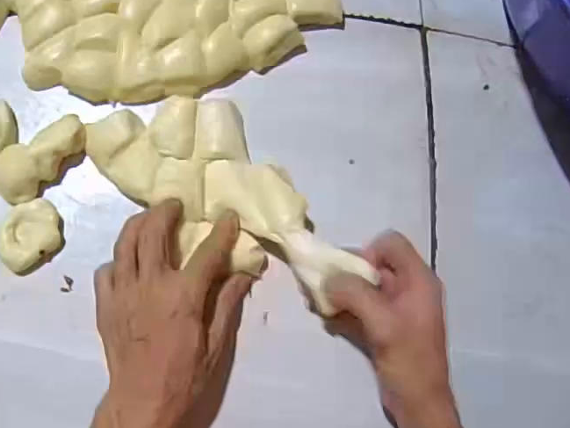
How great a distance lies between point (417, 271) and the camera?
0.357 m

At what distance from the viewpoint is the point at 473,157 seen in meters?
0.451

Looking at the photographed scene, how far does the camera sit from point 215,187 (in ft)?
1.344

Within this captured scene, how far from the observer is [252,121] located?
439 millimetres

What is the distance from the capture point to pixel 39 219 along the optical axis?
1.283 feet

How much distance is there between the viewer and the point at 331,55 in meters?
0.457

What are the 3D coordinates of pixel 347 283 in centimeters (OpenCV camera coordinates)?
(4.1, 4.5, 35.4)

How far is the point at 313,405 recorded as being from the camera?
390 millimetres

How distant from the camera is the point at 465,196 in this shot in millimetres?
443

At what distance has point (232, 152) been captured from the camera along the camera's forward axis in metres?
0.419
